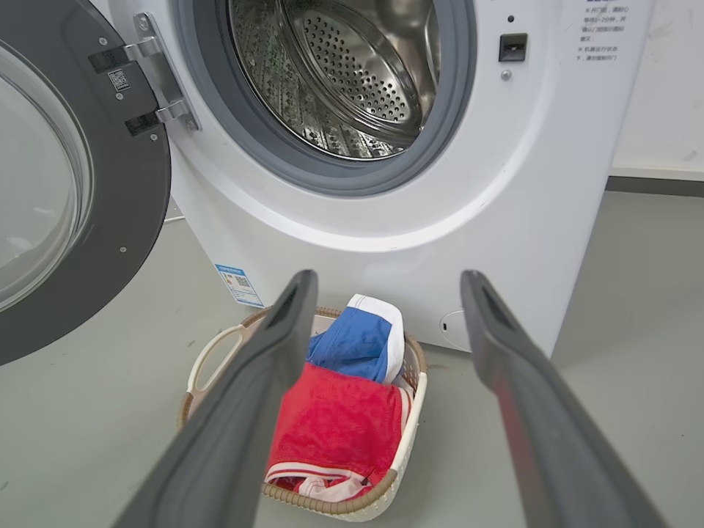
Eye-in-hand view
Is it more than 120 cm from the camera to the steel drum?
no
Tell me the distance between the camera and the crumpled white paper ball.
not visible
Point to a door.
(136, 169)
